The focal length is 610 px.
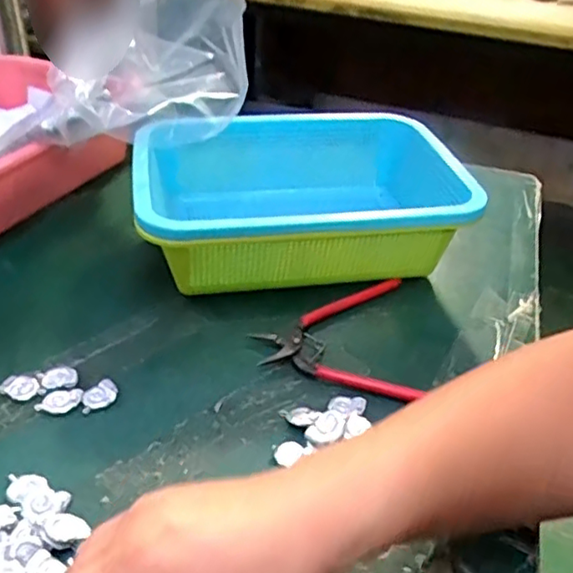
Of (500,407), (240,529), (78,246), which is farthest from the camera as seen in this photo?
(78,246)

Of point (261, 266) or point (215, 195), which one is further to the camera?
point (215, 195)

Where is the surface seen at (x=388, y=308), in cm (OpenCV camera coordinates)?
(8.0, 1.7, 47.8)

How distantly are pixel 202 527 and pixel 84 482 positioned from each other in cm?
14.5

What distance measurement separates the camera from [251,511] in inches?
9.33

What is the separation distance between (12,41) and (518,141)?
6.028 feet

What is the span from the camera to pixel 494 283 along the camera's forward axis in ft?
1.71

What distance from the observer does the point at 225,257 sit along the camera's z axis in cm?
44.3

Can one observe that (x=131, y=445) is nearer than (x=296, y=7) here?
Yes

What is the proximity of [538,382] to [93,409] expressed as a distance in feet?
0.86

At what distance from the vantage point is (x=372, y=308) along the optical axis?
47.6 centimetres

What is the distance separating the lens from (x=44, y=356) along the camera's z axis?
0.42m

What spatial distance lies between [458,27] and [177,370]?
1093 mm

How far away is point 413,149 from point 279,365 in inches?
10.09

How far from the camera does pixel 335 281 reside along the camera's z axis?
19.71 inches

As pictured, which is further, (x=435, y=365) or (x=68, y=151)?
(x=68, y=151)

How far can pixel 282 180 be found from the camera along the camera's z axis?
1.975 ft

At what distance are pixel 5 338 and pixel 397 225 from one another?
29.0 cm

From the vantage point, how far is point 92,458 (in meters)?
0.36

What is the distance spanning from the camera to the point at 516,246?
1.873 ft

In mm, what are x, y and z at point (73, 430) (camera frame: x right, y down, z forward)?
(-130, 88, 376)

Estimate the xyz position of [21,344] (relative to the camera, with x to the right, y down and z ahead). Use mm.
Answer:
(-186, 41, 432)

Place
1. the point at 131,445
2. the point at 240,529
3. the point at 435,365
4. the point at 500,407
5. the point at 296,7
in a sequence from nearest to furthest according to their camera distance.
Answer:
the point at 240,529, the point at 500,407, the point at 131,445, the point at 435,365, the point at 296,7
